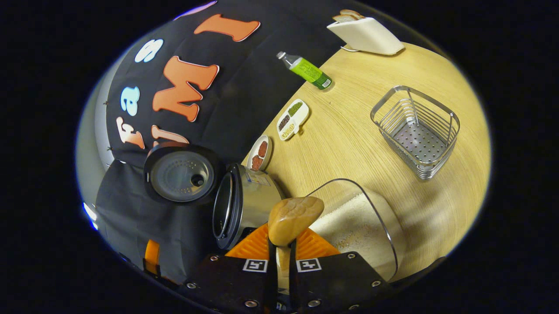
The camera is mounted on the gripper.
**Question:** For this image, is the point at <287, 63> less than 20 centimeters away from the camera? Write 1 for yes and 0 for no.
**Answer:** 0

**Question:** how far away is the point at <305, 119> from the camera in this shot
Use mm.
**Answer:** Close to 435 millimeters.

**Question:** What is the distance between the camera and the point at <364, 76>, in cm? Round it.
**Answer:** 27 centimeters.

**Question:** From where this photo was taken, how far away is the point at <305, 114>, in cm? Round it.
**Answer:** I'd estimate 43 centimeters.

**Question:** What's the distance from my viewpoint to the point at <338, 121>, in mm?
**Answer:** Somewhere near 320 millimeters.

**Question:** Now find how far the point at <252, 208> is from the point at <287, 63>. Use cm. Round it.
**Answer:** ~43 centimeters

